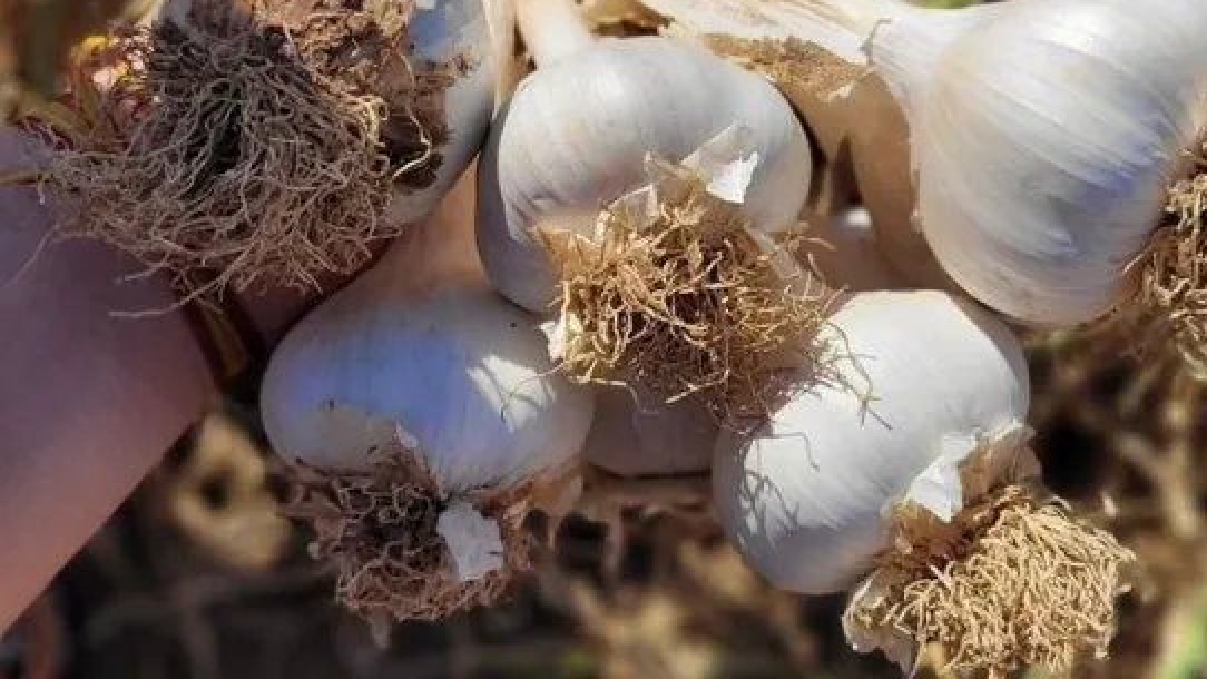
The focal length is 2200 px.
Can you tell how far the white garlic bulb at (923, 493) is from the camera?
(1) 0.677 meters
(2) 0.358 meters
2

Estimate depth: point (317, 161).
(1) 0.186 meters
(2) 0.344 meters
2

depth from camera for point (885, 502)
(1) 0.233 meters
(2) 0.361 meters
2

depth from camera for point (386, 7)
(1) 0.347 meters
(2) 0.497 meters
1

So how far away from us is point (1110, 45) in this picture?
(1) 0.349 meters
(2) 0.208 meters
1

